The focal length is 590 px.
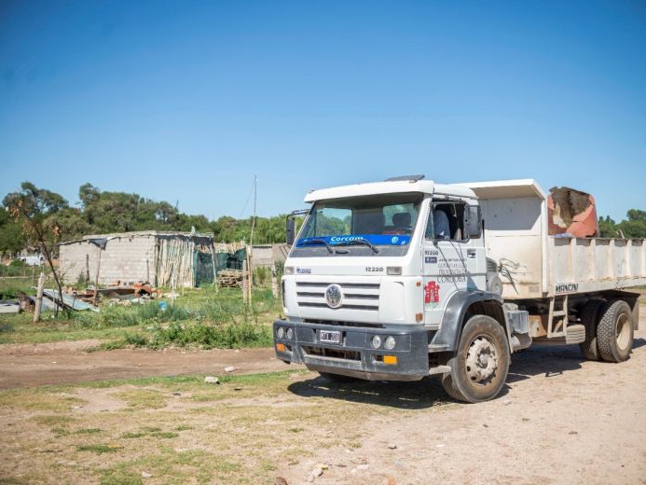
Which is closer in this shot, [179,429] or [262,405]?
[179,429]

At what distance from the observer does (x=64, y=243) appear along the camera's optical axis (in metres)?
35.5

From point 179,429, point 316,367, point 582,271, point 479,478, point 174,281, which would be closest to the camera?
point 479,478

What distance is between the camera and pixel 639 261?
12.0 metres

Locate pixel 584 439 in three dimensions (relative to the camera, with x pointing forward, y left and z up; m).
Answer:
(5.97, -2.65, -1.99)

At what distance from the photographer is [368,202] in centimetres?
780

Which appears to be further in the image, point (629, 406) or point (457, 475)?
point (629, 406)

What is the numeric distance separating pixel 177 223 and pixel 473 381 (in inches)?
2410

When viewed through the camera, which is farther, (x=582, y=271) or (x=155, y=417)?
(x=582, y=271)

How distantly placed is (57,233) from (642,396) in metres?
15.7

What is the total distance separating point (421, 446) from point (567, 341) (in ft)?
16.2

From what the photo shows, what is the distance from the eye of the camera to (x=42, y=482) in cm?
486

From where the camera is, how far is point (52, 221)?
57615 millimetres

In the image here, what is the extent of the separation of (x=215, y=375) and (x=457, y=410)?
168 inches

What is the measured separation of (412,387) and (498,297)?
1889 mm

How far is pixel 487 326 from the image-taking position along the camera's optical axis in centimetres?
777

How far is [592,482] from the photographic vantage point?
15.9 feet

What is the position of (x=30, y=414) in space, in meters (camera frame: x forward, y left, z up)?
(7.10, 3.47, -2.04)

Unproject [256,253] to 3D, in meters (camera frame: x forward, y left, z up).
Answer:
(38.19, 4.24, -0.69)

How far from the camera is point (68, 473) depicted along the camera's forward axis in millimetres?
5088

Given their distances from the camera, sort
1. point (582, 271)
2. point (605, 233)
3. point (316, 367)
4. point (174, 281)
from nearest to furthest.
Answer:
point (316, 367)
point (582, 271)
point (174, 281)
point (605, 233)

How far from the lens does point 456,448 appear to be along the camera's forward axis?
19.0 feet

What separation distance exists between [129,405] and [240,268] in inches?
1050
